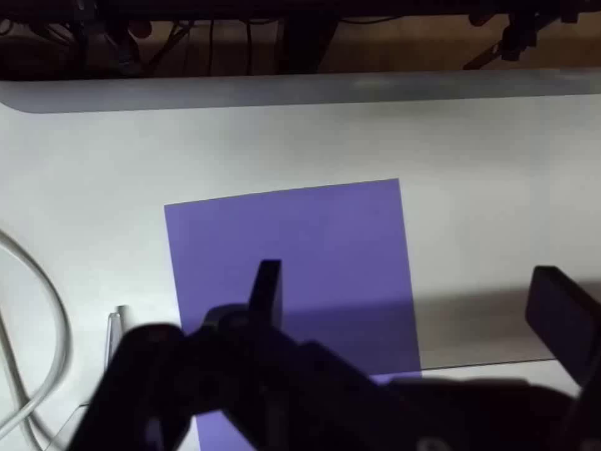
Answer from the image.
(1) Distance from the point at (307, 80) to the point at (334, 89)?
(a) 1.6 cm (b) 6.0 cm (c) 11.9 cm (d) 3.1 cm
Solution: d
(2) the point at (307, 80) further than 80 cm from cam
(a) No (b) Yes
Solution: a
(3) What is the distance between the point at (481, 43) and the point at (148, 129), measured point to point?
(a) 72.5 cm (b) 47.4 cm (c) 111.1 cm
Solution: c
(4) Along the viewing direction, how far away is the point at (436, 431)?
(a) 10.6 cm (b) 7.1 cm
Solution: b
(5) Out of the point at (481, 43) and the point at (436, 135), which one is the farther away?
(a) the point at (436, 135) (b) the point at (481, 43)
Solution: b
